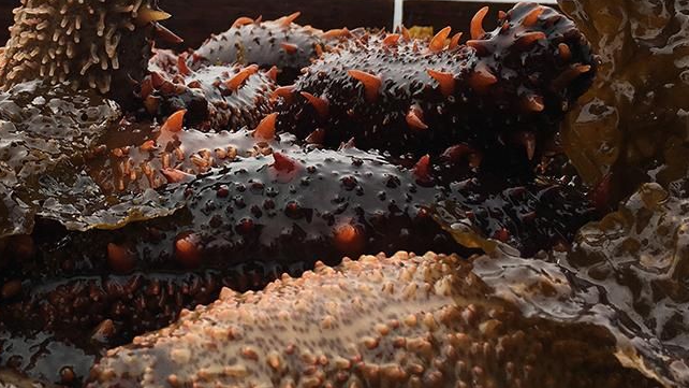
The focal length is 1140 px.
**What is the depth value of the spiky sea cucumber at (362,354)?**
about 45.4 cm

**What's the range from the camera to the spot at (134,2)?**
about 66.8 cm

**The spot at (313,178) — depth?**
about 54.0 cm

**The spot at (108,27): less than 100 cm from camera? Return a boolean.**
true

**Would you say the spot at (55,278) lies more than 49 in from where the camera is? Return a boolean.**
false

